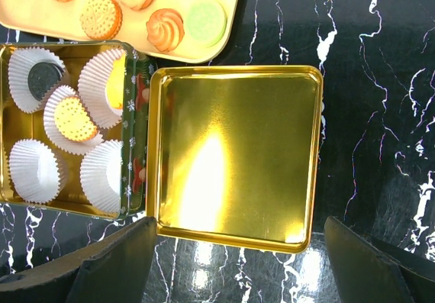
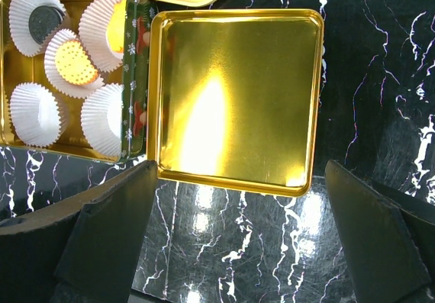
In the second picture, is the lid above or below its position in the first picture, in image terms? above
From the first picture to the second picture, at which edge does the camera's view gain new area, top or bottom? bottom
